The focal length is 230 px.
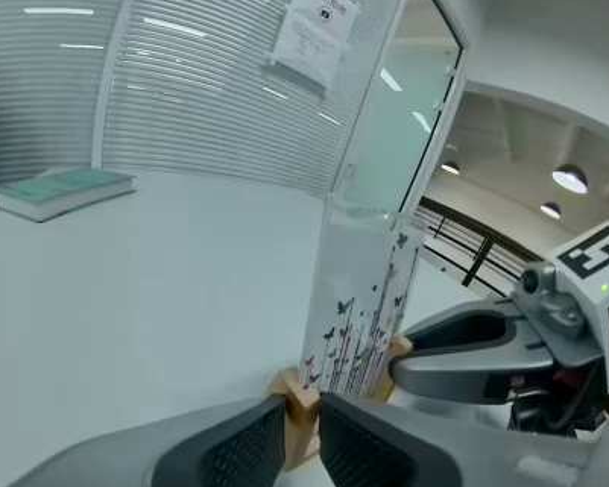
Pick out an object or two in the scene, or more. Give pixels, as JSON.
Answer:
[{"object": "clear upright panel", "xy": [360, 302]}]

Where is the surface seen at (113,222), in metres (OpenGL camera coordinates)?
(-0.302, 0.044, -0.309)

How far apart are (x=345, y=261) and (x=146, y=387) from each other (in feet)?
0.505

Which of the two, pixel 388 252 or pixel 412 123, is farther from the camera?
pixel 412 123

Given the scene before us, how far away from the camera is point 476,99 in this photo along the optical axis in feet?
11.600

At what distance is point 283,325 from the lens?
221mm

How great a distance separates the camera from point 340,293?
0.361 ft

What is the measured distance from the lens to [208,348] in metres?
0.167

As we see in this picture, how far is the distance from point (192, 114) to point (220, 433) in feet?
3.056

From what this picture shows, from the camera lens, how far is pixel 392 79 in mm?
1226

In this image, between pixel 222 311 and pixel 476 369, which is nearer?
pixel 476 369

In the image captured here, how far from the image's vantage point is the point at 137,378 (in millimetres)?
121

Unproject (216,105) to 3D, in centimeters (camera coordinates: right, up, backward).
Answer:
(-31.6, 51.3, -77.2)

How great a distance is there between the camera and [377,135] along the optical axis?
1.351m

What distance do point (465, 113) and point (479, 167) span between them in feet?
4.097

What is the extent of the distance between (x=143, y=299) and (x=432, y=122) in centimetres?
217.2

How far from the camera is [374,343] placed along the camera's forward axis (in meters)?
0.125

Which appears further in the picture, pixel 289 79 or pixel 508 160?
pixel 508 160
